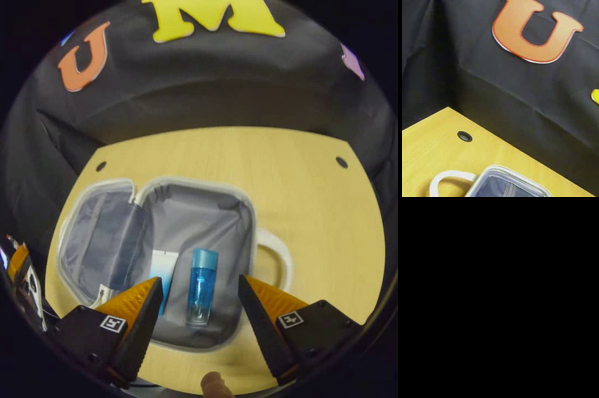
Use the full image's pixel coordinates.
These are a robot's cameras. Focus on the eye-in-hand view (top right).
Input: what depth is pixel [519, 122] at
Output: Approximately 0.629 metres.
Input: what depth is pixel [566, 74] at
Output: Approximately 0.586 metres.
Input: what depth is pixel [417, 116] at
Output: Approximately 0.683 metres.
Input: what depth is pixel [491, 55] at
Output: Approximately 0.610 metres.
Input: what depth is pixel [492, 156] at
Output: Approximately 0.504 metres.
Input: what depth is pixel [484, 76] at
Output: Approximately 0.622 metres.
